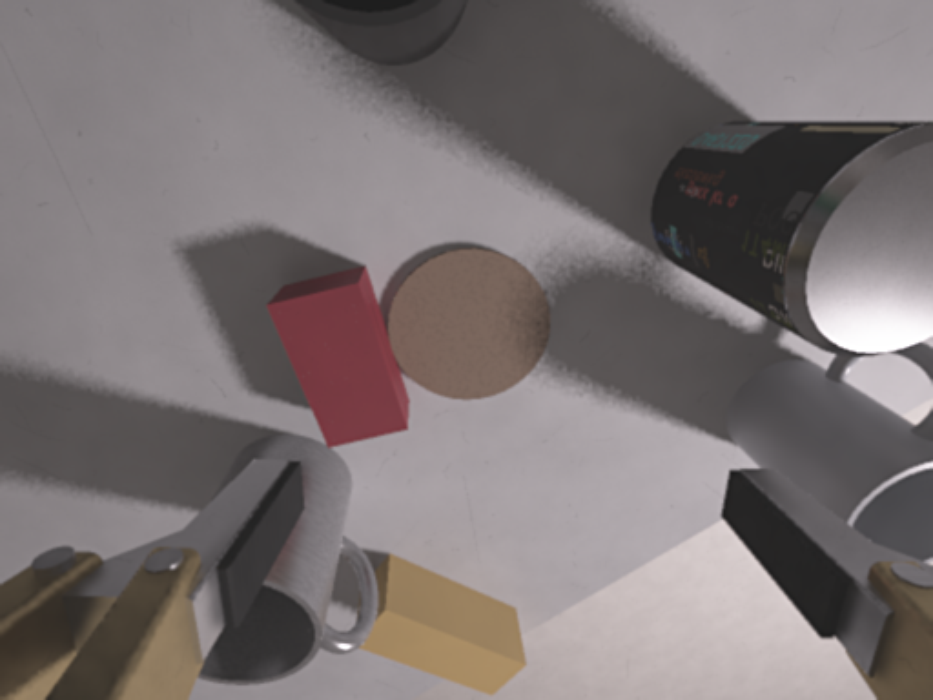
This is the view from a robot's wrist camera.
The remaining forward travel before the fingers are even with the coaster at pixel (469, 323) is 16.7 centimetres.
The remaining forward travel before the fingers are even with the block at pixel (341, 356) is 13.7 centimetres.
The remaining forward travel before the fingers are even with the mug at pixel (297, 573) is 9.0 centimetres.
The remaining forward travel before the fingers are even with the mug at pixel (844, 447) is 12.1 centimetres.
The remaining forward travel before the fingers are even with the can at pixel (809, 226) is 6.2 centimetres.
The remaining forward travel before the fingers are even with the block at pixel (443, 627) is 16.2 centimetres.
